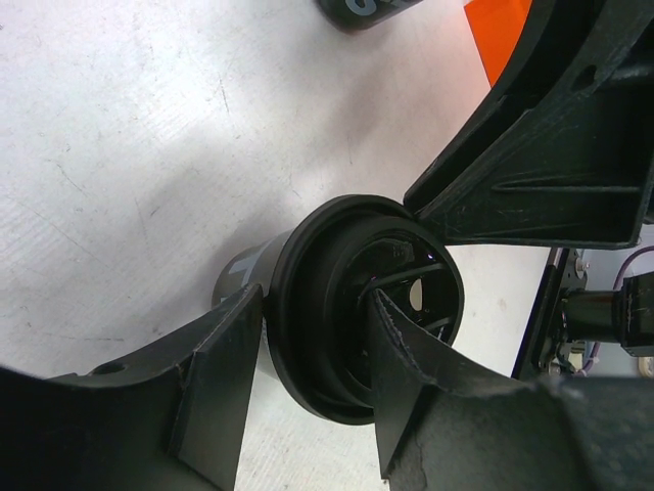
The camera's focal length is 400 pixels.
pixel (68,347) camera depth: 172 mm
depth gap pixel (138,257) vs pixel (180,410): 124 mm
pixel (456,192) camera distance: 155 mm
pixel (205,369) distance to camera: 82 mm
